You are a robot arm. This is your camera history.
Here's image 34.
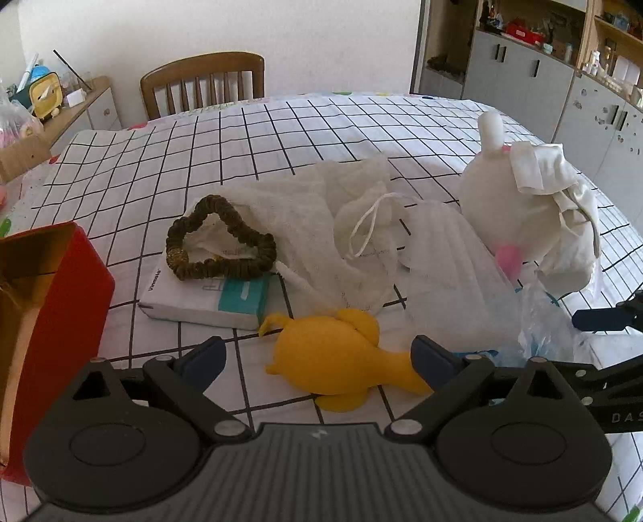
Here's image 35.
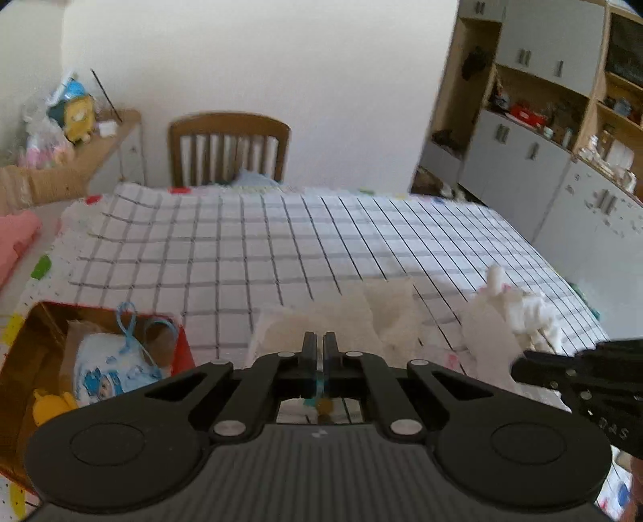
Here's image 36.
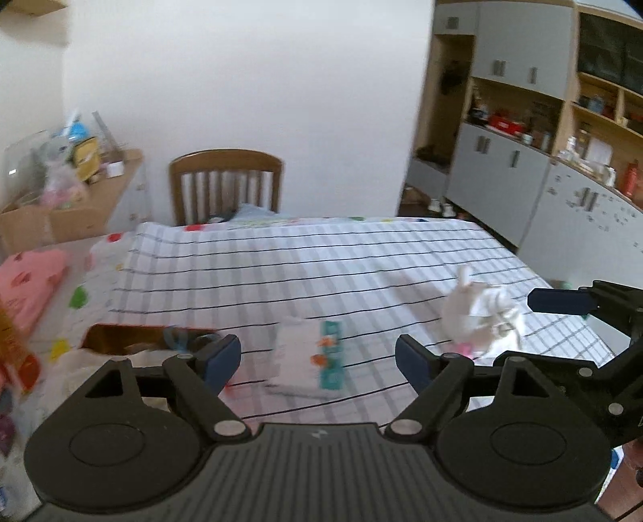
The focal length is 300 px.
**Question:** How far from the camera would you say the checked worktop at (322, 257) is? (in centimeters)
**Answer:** 59.1

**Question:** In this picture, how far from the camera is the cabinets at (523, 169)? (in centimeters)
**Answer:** 190.2

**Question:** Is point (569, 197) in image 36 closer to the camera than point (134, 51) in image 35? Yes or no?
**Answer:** no

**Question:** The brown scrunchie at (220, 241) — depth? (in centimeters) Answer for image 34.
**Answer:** 19.6

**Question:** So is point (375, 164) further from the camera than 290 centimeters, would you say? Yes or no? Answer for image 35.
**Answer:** no

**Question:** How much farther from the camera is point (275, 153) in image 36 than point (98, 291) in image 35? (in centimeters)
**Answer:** 94.4

